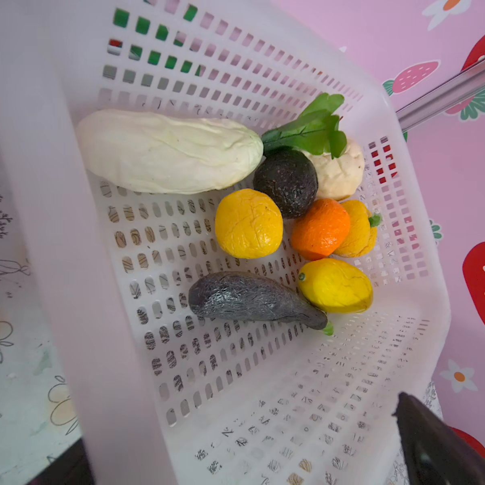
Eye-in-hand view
If you widened the canvas to add room next to the dark round fruit seen at (285, 182) on the side away from the long white vegetable seen at (168, 150), which edge would you extend, right or left?
(a) left (b) right
b
If a tape measure were stretched from the long black eggplant seen at (252, 298) to the long white vegetable seen at (168, 150), which way would it unroll in the image, right or left?
(a) right (b) left
b
A rope from the camera is just long enough to reach the orange fruit seen at (319, 228). Would it reach the long white vegetable seen at (168, 150) too?
(a) no (b) yes
b
At a constant speed, which of the orange fruit seen at (319, 228) or the long white vegetable seen at (168, 150) would the camera reach sooner if heading straight for it?
(a) the long white vegetable (b) the orange fruit
a
